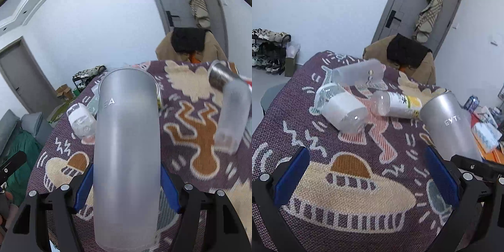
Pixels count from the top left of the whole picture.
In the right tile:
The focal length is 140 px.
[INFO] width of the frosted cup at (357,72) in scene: 3 inches
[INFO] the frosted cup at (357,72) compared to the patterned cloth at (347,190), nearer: The patterned cloth
